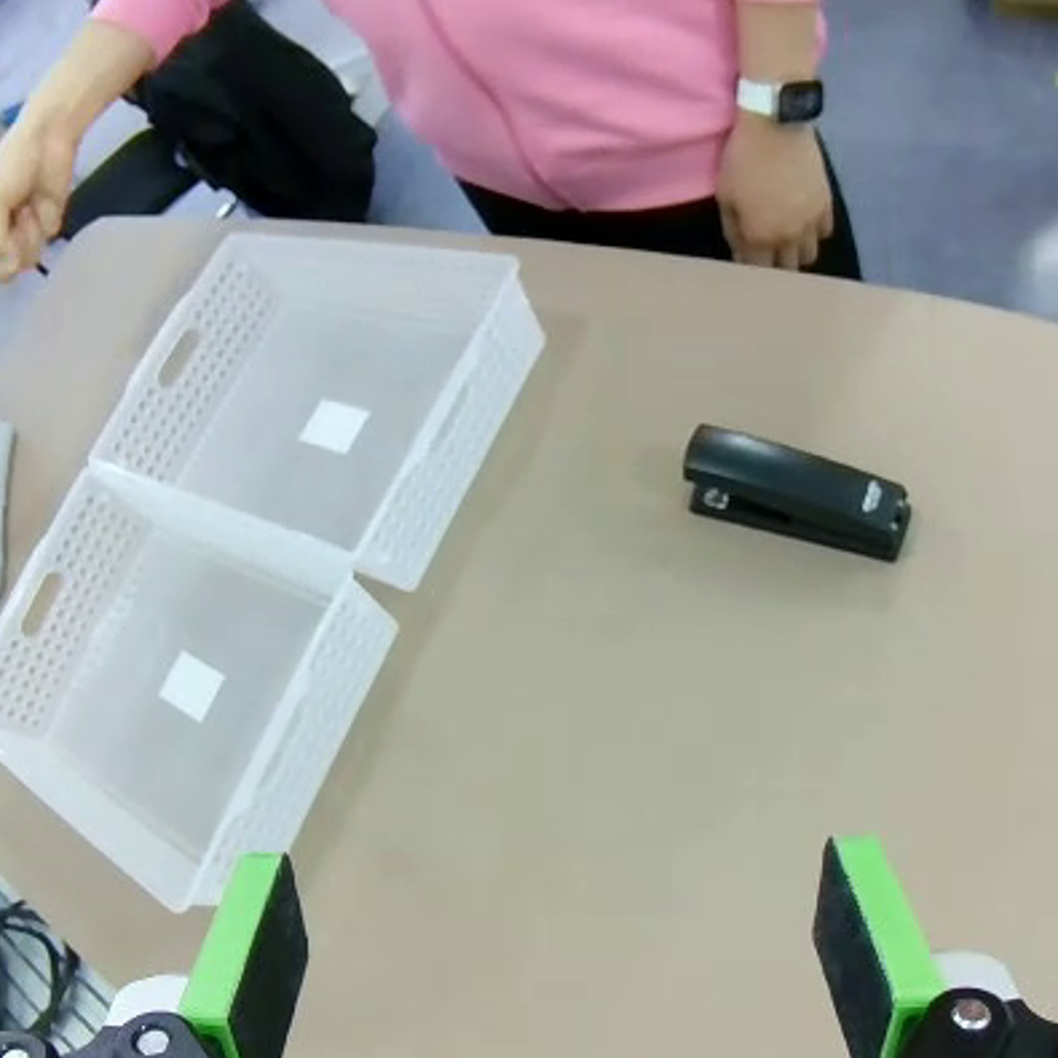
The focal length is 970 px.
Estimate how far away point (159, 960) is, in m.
0.561
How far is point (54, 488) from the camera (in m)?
0.799
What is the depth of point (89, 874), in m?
0.610
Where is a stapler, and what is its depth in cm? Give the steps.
Pixel: (799, 494)
Edges: (685, 464), (908, 520)
Apparent size = √((908 − 685)² + (520 − 464)²) = 230 px
True size ≈ 11.7 cm
Depth = focal length × true size / apparent size = 970 × 11.7 / 230 = 49.3 cm
